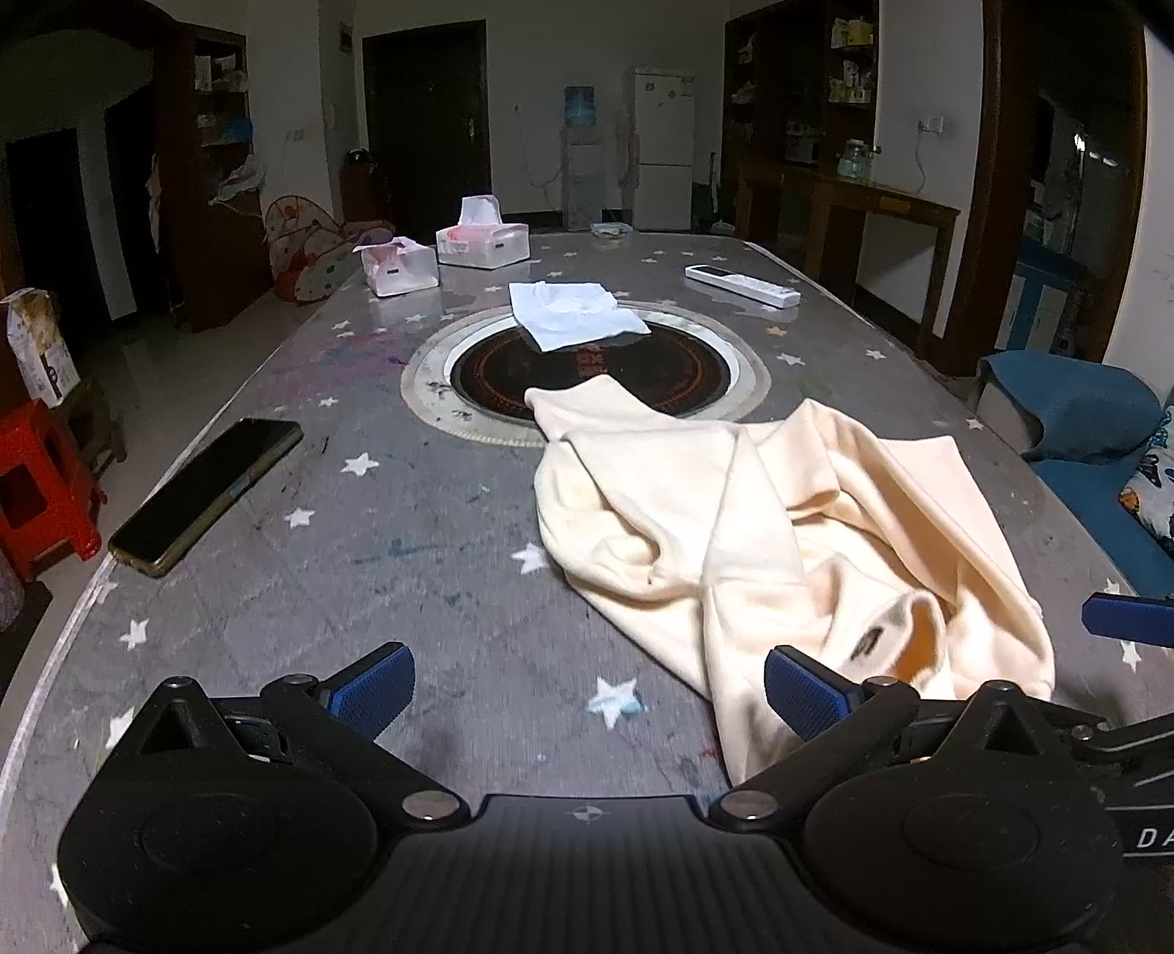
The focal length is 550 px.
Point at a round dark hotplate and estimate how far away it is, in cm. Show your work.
Pixel: (670, 369)
Edges: (450, 375), (728, 369)
Size in the image = √((728 − 450)² + (375 − 369)²) = 278 px
Physical size ≈ 23.8 cm
Depth = focal length × physical size / size in the image = 550 × 23.8 / 278 = 47.1 cm
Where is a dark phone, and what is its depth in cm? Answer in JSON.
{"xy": [165, 528], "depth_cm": 27.3}
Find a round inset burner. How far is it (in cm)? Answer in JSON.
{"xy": [470, 376], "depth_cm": 43.9}
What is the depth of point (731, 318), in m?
0.545
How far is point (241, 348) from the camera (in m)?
2.434
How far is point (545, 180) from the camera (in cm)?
401.8
